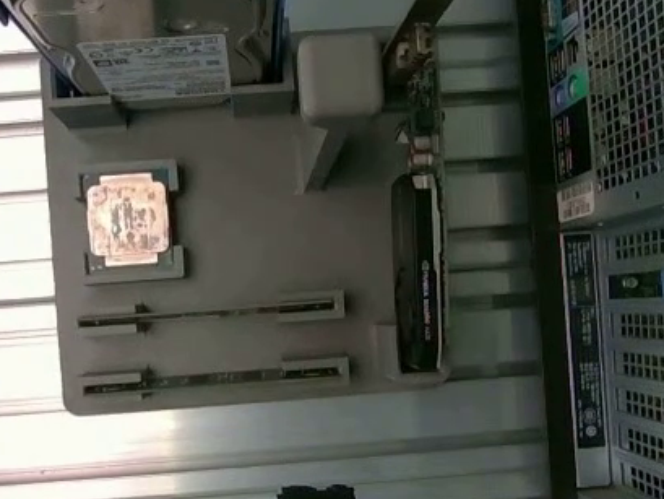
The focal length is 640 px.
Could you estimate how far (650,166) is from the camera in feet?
0.94

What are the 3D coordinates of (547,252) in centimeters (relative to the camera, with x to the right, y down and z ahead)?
(12.1, 0.3, 37.3)

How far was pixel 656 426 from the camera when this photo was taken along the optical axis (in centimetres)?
31.8

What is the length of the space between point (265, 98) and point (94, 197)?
4.17 inches

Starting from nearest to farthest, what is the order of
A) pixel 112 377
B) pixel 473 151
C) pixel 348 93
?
pixel 348 93, pixel 112 377, pixel 473 151

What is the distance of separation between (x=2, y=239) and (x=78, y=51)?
13.9 centimetres

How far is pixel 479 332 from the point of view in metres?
0.38

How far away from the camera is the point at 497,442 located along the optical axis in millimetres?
371

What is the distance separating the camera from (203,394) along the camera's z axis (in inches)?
13.84

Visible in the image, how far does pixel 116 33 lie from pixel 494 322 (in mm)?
254

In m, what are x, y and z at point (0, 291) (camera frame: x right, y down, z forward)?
(-0.191, 0.024, 0.351)

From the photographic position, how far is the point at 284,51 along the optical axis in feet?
1.09

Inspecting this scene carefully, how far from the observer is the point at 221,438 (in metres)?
0.35

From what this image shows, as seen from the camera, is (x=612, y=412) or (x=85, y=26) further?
(x=612, y=412)

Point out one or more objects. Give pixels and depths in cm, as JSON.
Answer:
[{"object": "upright expansion card", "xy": [416, 275], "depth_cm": 29.7}, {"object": "square silver processor chip", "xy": [132, 218], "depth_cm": 34.1}, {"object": "hard drive", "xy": [148, 17], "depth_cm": 25.0}]

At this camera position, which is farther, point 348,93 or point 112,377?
point 112,377

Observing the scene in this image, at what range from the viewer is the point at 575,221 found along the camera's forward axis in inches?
13.88

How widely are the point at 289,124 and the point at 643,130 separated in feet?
0.58
